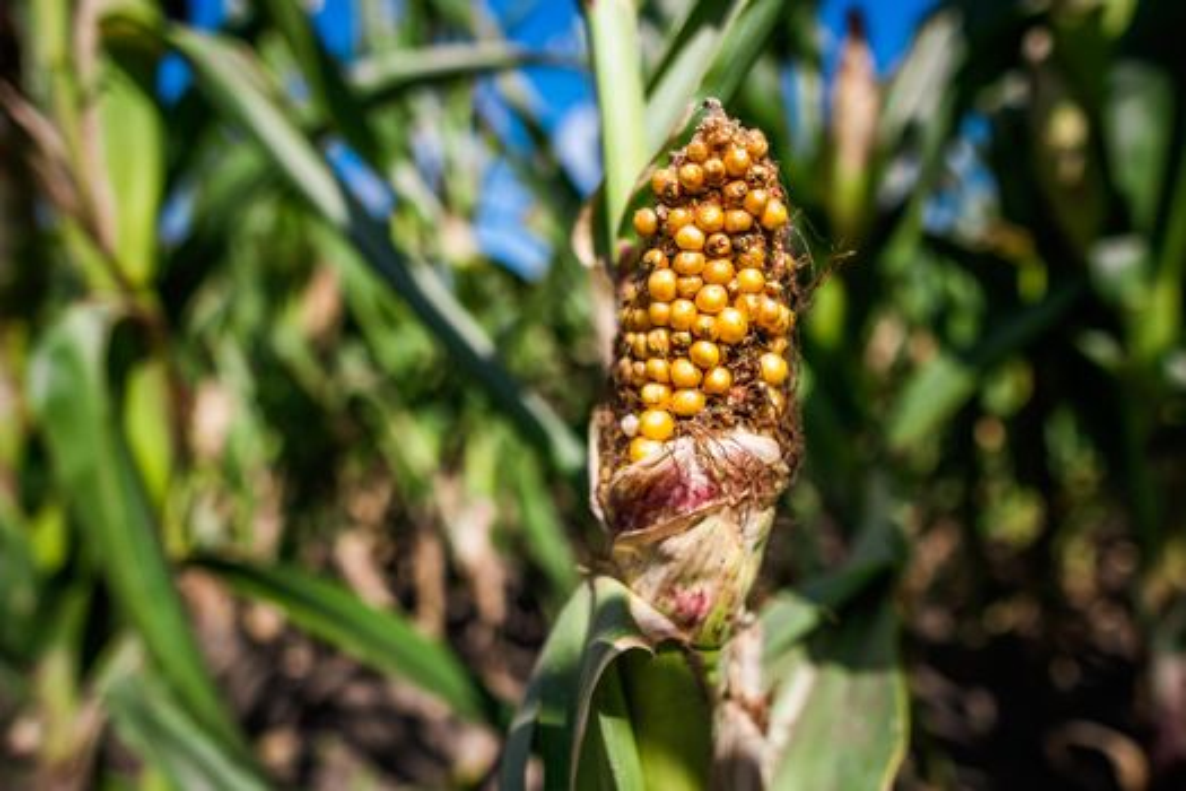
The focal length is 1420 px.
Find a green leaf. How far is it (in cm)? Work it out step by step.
Location: (371, 236)
Opposite edges: (177, 28), (579, 466)
Apparent span = sqrt((579 - 177)^2 + (466 - 28)^2) = 595 px
Real span: about 23.6 cm
Distance = focal length * real span / apparent span = 1420 * 23.6 / 595 = 56.3 cm
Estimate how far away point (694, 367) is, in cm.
38.6
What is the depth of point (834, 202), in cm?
71.1
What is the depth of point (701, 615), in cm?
39.0
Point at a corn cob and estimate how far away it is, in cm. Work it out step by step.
Location: (703, 383)
Opposite edges: (681, 631), (721, 111)
Apparent span = sqrt((721 - 681)^2 + (631 - 111)^2) = 522 px
Real span: about 14.2 cm
Distance = focal length * real span / apparent span = 1420 * 14.2 / 522 = 38.6 cm
